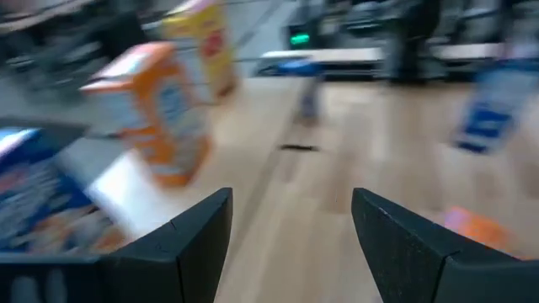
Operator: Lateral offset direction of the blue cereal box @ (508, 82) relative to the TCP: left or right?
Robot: To reach the blue cereal box @ (508, 82), the hand has to go right.
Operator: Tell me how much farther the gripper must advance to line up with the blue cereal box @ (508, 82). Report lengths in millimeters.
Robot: Moving straight along its axis, the tool tip reaches the level of the blue cereal box @ (508, 82) after 203 millimeters.
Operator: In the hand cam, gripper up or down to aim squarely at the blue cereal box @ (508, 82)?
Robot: For the fingers to point right at the blue cereal box @ (508, 82), the wrist-cam view says move up.
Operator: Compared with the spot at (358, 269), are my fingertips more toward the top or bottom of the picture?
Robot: The fingertips are nearer the top of the picture than the spot at (358, 269).
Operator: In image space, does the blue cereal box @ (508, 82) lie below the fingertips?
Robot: No.
